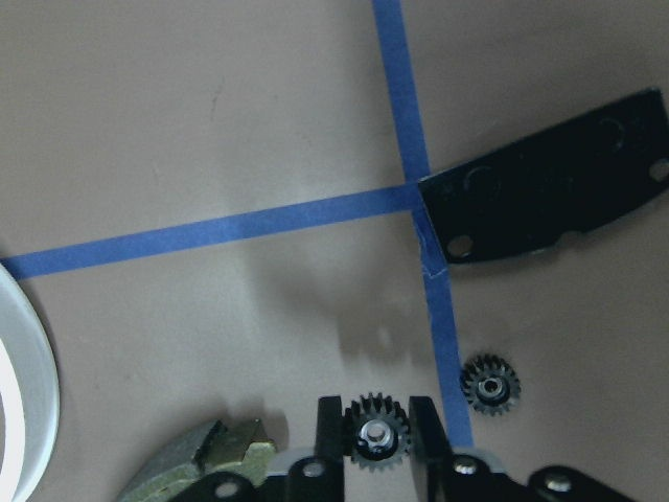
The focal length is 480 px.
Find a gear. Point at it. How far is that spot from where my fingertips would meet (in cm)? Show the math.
Where the fingertips would meet: pixel (374, 426), depth ~ 16.0 cm
Gear: pixel (488, 381), depth ~ 19.0 cm
Ahead = object depth - fingertip depth = 19.0 - 16.0 = 3.0 cm
Right of the fingertips ~ 4.7 cm
Down from the fingertips ~ -0.7 cm
Total distance = sqrt(ahead**2 + right**2 + down**2) = sqrt(3.0**2 + 4.7**2 + (-0.7)**2) = 5.6 cm
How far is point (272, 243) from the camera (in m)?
0.193
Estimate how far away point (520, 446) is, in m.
0.201
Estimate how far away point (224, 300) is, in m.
0.198
